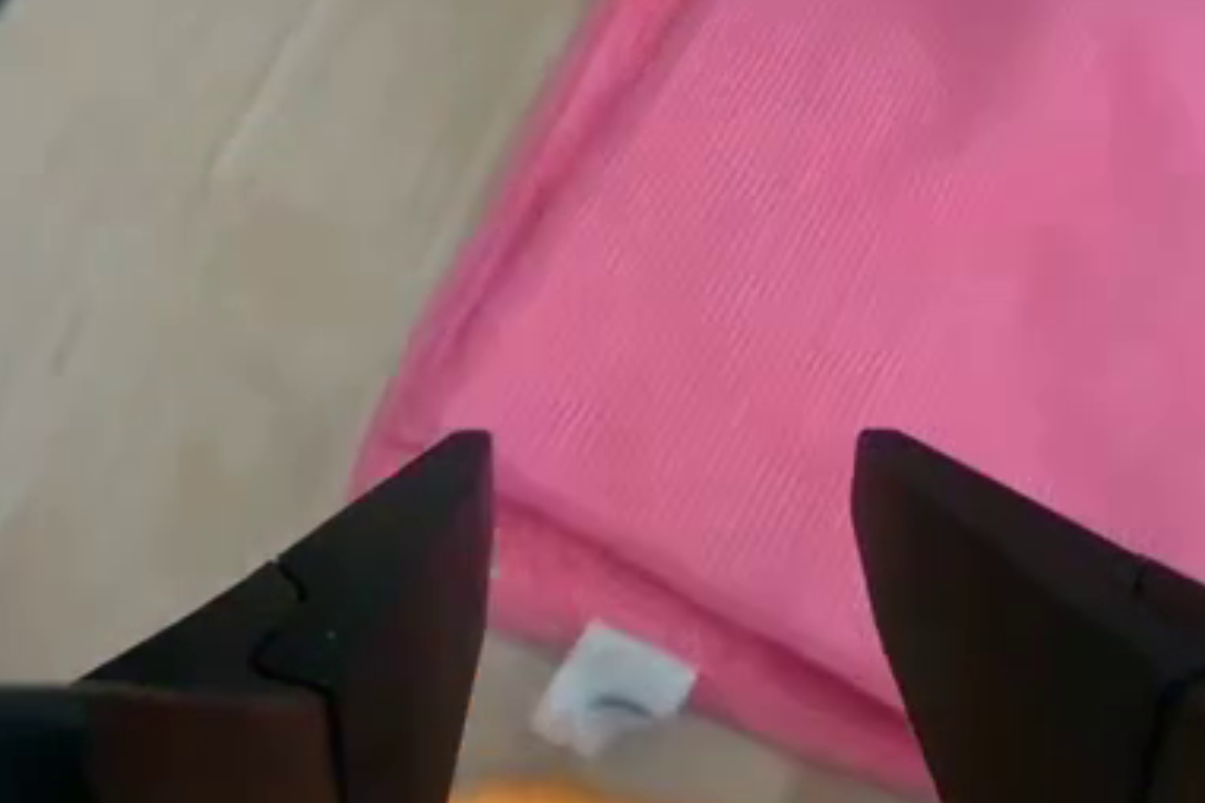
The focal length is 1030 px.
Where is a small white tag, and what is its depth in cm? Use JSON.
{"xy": [618, 687], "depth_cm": 17.2}
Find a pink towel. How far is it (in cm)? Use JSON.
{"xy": [906, 178], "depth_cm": 21.5}
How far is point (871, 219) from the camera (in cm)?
21.1
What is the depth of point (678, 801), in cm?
16.6
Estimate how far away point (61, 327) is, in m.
0.184
